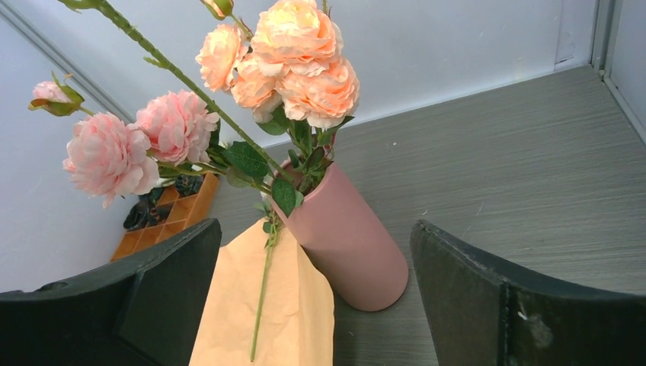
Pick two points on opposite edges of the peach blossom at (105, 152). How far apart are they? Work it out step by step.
Physical size ~ 6.2 cm
Edge pixels: (92, 116), (121, 195)
Apparent size = sqrt((121 - 92)**2 + (195 - 116)**2) = 84 px
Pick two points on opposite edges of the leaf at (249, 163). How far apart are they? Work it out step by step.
Physical size ~ 4.3 cm
Edge pixels: (231, 145), (262, 176)
Apparent size = sqrt((262 - 231)**2 + (176 - 145)**2) = 44 px
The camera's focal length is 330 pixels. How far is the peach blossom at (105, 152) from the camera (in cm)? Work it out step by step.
Distance from the camera = focal length * physical size / apparent size = 330 * 6.2 / 84 = 24.4 cm
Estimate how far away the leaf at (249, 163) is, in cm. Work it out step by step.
Distance from the camera = focal length * physical size / apparent size = 330 * 4.3 / 44 = 32.2 cm
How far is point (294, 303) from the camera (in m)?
0.60
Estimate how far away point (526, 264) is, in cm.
47.1
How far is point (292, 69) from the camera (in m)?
0.27
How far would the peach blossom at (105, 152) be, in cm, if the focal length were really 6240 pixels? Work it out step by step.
Distance from the camera = focal length * physical size / apparent size = 6240 * 6.2 / 84 = 460.6 cm
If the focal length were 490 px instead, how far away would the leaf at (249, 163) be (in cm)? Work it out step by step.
Distance from the camera = focal length * physical size / apparent size = 490 * 4.3 / 44 = 47.9 cm
